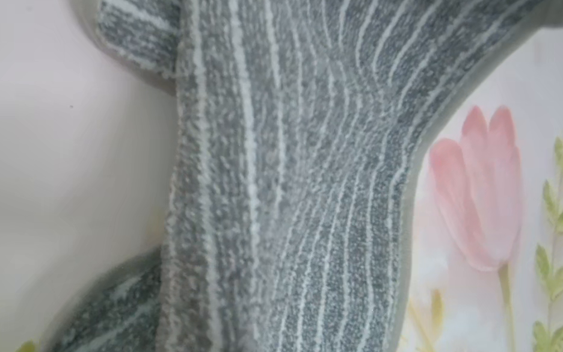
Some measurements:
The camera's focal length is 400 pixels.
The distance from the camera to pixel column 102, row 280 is 12.0 cm.
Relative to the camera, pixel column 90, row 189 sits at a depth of 11.8 cm.
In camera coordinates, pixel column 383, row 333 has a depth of 20.6 cm.
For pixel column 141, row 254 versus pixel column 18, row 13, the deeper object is pixel column 141, row 254.
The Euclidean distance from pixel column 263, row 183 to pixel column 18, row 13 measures 8.6 cm.
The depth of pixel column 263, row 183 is 11.9 cm.
